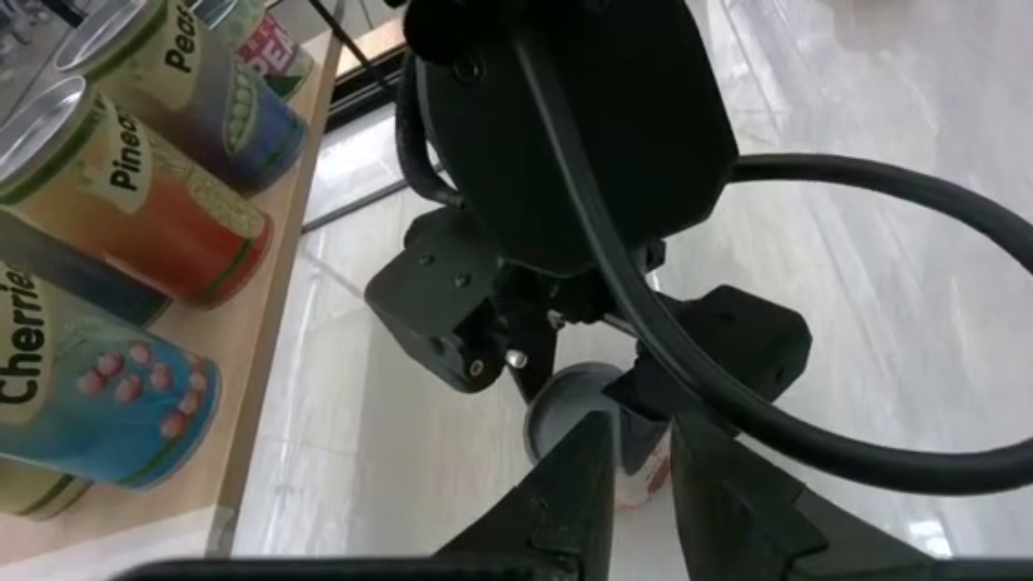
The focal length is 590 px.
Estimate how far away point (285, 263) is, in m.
0.315
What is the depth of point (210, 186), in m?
0.292
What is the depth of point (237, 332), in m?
0.290
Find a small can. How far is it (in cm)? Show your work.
Position in the image: (112, 192)
Edge pixels: (88, 253), (168, 145)
Size in pixels = sqrt((168 - 88)^2 + (253 - 145)^2) = 134 px
True size: about 6.1 cm
Distance from the camera = focal length * true size / size in pixels = 590 * 6.1 / 134 = 26.9 cm
